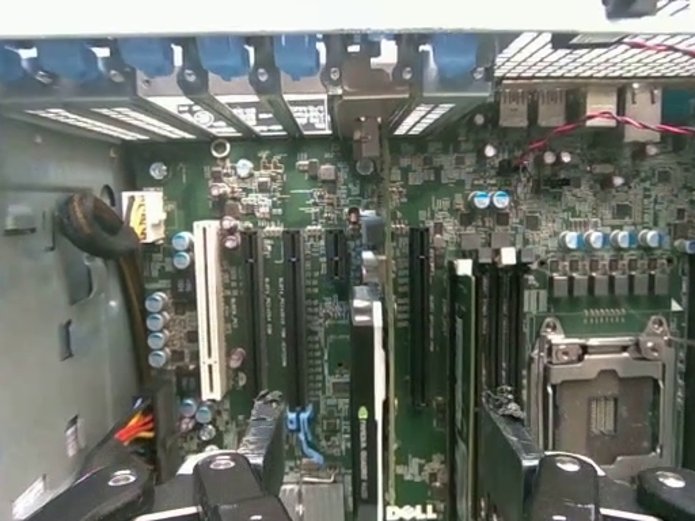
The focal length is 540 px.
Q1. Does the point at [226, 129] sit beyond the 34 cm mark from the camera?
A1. No

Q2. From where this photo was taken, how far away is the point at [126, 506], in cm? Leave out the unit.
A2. 9.0

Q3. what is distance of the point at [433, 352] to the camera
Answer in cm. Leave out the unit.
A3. 27.0

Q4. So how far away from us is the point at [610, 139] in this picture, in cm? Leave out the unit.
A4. 26.0

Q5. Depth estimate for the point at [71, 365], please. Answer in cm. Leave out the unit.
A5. 21.1

